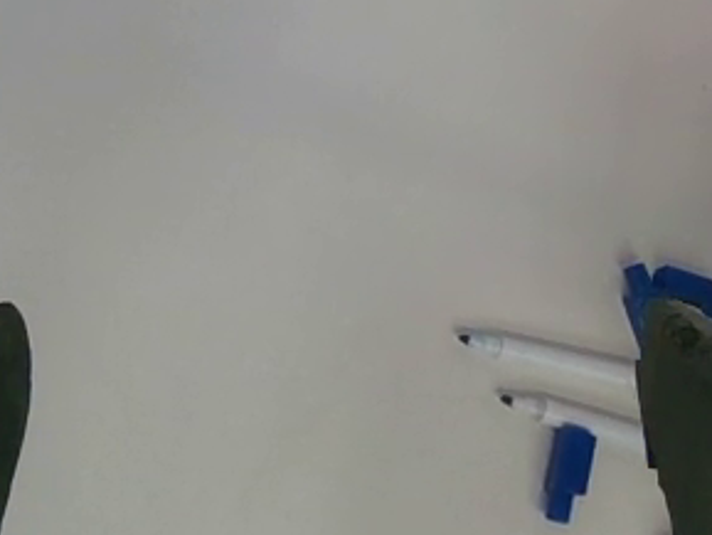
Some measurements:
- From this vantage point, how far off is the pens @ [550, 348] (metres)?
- Approx. 0.406 metres
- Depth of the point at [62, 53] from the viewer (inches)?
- Approx. 15.1 inches
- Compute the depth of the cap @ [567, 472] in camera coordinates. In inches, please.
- Approx. 15.4 inches
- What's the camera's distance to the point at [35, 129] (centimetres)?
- Approx. 37.5 centimetres
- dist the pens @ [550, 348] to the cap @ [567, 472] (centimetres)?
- Approx. 4.6 centimetres
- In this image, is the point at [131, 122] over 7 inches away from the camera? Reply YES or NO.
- YES
